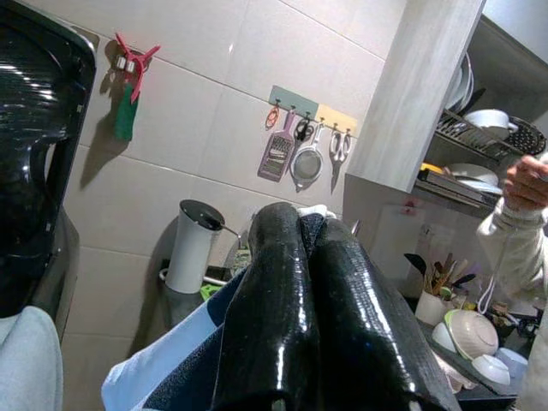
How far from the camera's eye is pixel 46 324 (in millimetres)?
492

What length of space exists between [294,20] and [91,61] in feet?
1.95

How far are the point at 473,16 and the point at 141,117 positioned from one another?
2.840 ft

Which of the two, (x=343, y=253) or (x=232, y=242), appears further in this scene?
(x=232, y=242)

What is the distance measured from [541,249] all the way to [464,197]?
0.47 metres

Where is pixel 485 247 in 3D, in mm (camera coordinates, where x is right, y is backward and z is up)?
(423, -689, -90)

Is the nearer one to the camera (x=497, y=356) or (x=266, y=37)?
(x=266, y=37)

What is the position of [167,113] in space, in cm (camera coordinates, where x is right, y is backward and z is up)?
(-28.0, -90.2, 23.2)

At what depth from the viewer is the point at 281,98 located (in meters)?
1.01

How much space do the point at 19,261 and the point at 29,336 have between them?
0.639ft

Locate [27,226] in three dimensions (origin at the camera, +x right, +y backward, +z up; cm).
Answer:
(-40.5, -56.4, -4.0)

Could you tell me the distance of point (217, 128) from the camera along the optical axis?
0.96m

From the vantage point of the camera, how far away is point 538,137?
41.29 inches

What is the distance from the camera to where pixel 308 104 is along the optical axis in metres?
1.04

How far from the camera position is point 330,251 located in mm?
72

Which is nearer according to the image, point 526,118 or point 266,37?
point 266,37

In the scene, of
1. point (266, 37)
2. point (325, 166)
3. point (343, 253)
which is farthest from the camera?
point (325, 166)

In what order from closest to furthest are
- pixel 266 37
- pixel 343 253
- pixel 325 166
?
pixel 343 253
pixel 266 37
pixel 325 166

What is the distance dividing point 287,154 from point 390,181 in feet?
1.03

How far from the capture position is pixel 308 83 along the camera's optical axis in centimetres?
102.4

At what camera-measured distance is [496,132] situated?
101.4cm

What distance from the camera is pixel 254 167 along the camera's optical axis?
1034mm

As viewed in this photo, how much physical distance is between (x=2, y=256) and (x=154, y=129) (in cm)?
44.9
